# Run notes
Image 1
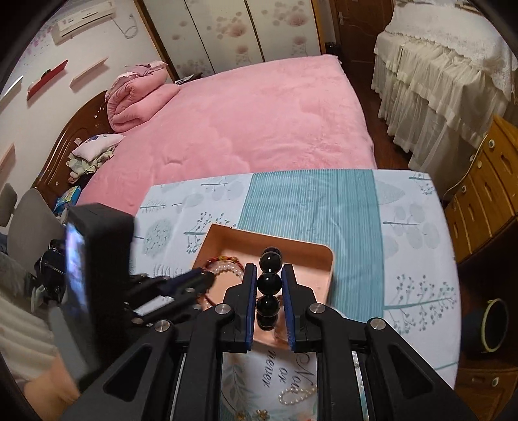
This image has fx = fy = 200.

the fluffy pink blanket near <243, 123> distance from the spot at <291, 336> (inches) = 37
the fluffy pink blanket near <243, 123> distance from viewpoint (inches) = 34
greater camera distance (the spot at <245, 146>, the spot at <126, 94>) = spot at <126, 94>
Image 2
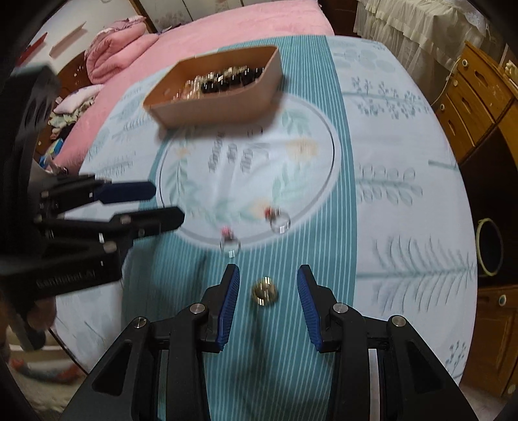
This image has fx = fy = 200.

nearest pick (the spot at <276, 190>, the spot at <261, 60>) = spot at <276, 190>
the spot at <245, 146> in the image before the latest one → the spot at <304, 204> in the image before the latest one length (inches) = 19
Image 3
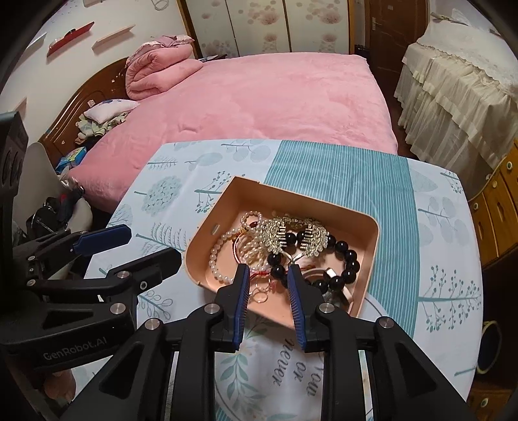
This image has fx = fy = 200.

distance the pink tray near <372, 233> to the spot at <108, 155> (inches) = 54
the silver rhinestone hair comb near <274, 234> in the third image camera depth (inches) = 10
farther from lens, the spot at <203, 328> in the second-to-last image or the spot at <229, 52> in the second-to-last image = spot at <229, 52> in the second-to-last image
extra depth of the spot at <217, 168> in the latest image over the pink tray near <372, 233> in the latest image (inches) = 6
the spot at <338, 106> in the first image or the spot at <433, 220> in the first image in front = spot at <433, 220> in the first image
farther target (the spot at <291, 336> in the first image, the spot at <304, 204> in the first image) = spot at <304, 204> in the first image
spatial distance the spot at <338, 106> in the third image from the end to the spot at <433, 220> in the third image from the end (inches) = 30
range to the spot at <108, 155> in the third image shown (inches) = 35
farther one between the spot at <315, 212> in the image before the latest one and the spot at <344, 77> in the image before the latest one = spot at <344, 77> in the image before the latest one
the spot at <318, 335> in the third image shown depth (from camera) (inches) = 3
